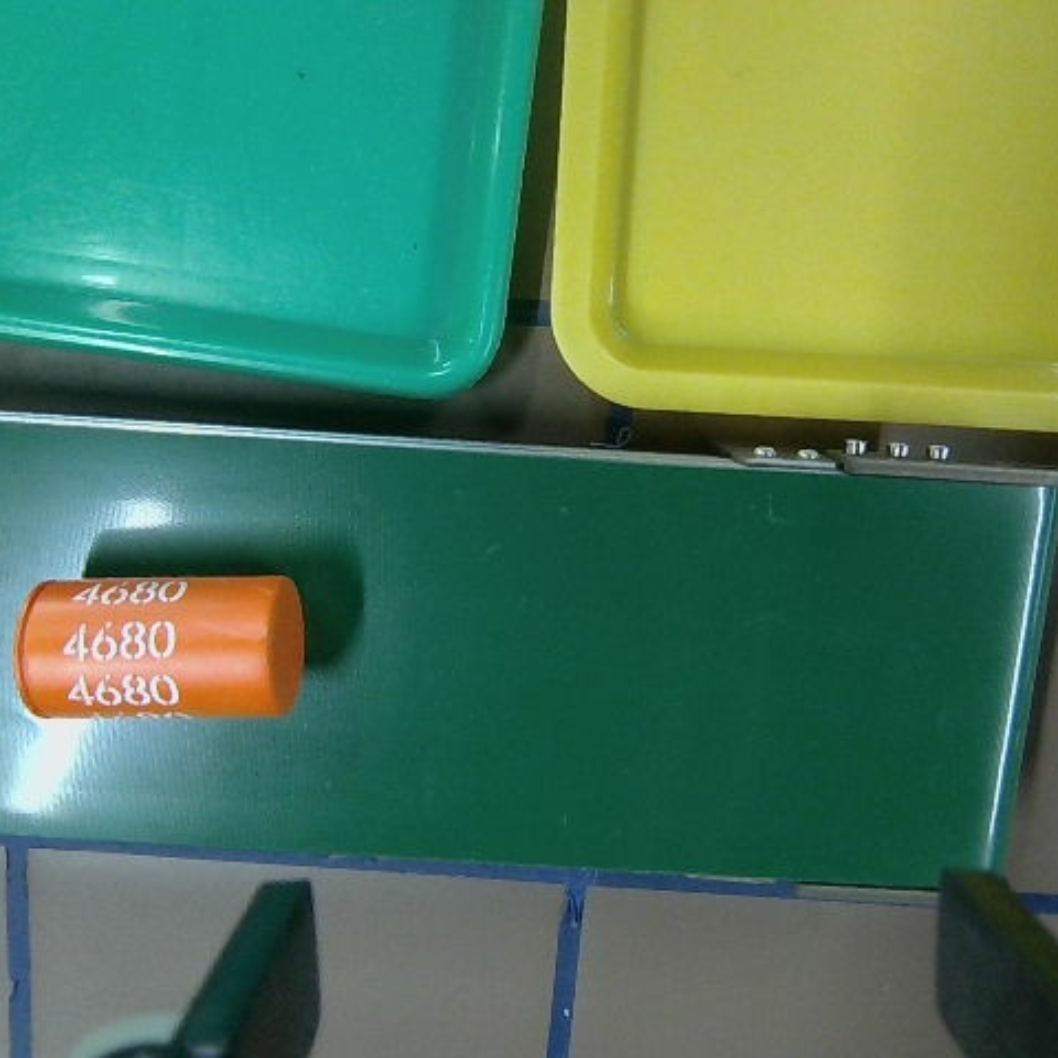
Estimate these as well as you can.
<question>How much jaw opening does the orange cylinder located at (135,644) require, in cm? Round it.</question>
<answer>About 4cm, judging by the image.</answer>
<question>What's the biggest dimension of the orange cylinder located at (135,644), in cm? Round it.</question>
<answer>That's around 9cm.</answer>
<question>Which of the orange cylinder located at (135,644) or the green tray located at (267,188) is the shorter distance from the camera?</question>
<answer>The orange cylinder is nearer.</answer>
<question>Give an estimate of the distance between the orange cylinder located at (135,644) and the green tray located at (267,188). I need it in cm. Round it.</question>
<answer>18cm</answer>
